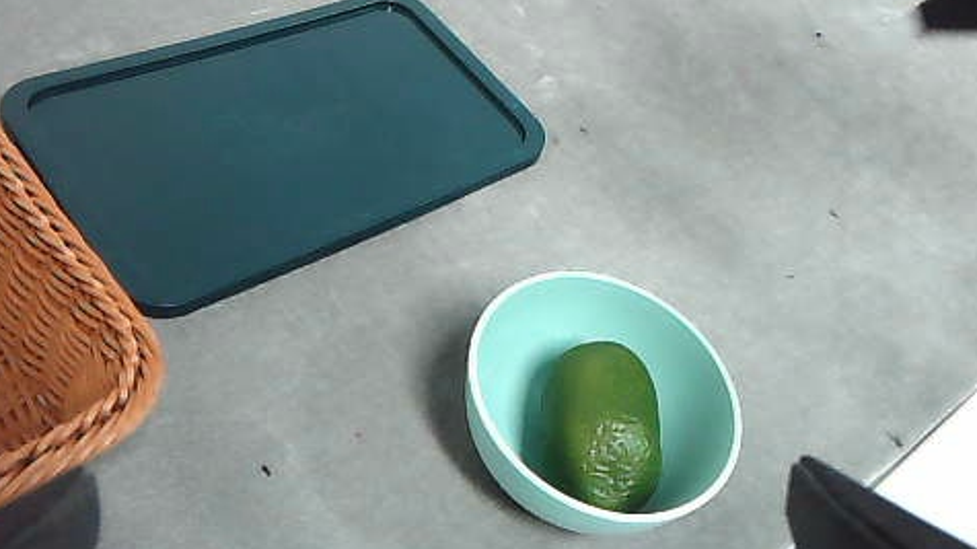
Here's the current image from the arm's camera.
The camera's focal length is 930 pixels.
**If a tool sits on the right side of the avocado in the camera's view and pushes it sideways, will the avocado move away from the gripper?**
no

**Would the right arm have the shorter reach to the basket @ 9,364, if arms stood at the photo's left and right edges?**
no

**If the basket @ 9,364 were slid sideways to the farther side edge of the photo, which edge would it reach, right or left?**
right

